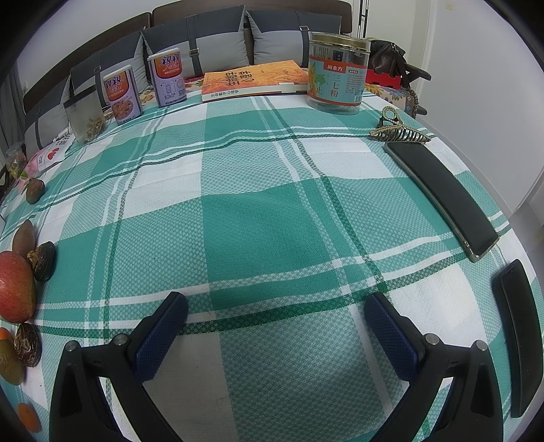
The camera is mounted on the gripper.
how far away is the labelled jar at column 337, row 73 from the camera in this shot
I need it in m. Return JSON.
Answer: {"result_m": 0.215}
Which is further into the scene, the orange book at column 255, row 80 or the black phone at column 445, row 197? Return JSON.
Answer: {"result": "orange book"}
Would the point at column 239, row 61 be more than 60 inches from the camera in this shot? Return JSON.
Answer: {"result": false}
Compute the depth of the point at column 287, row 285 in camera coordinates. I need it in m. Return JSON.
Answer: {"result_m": 0.115}
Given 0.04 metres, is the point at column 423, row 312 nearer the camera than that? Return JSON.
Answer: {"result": false}
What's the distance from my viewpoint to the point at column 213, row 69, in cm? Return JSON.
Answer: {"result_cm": 82.8}
